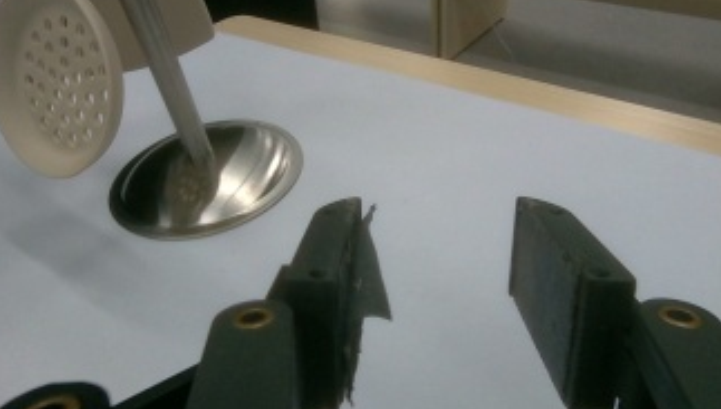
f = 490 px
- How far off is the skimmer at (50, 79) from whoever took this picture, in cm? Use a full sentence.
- In camera coordinates, the skimmer at (50, 79) has a depth of 29.3 centimetres.
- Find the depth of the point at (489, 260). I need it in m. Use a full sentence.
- The distance from the camera to the point at (489, 260) is 0.295 metres.
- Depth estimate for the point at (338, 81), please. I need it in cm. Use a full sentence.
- The point at (338, 81) appears at a camera distance of 48.4 centimetres.
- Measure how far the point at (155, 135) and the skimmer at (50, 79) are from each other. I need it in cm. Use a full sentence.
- Measured point to point, the point at (155, 135) and the skimmer at (50, 79) are 15.1 centimetres apart.
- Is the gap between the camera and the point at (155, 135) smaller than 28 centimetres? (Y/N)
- N
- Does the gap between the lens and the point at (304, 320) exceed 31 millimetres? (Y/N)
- Y
